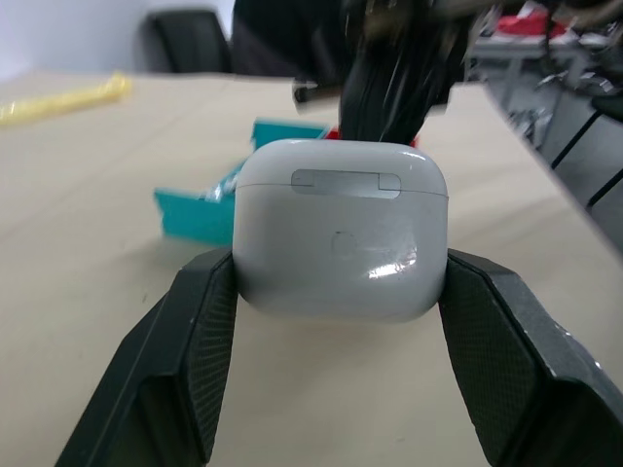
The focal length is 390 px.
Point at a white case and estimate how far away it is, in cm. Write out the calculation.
Pixel: (341, 224)
Endpoints: (235, 224), (446, 234)
Size in pixels = √((446 - 235)² + (234 - 224)²) = 211 px
Physical size ≈ 5.0 cm
Depth = focal length × physical size / size in pixels = 390 × 5.0 / 211 = 9.2 cm
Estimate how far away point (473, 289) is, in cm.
8.1
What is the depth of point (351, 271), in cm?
8.7
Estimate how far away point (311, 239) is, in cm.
8.8
